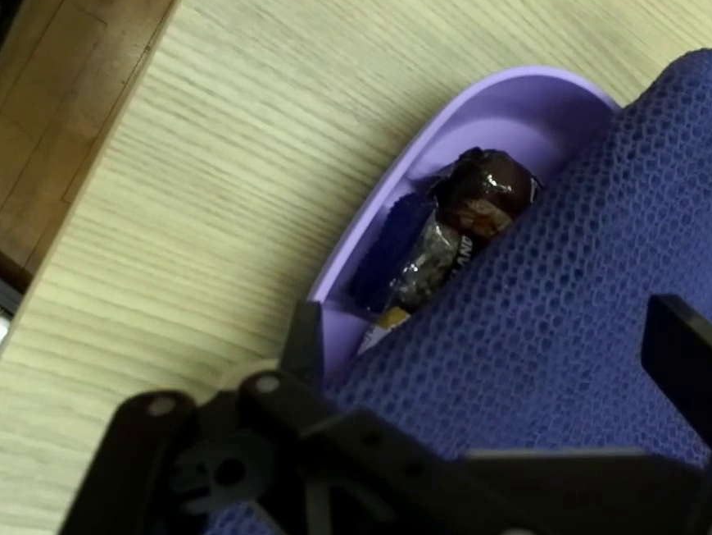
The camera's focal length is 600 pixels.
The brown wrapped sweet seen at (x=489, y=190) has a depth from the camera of 20.8 centimeters.
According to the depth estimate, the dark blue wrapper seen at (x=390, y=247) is 20.9 centimeters from the camera.
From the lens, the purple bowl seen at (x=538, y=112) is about 23.9 centimeters away.
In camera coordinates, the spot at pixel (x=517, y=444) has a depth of 20.2 centimeters.
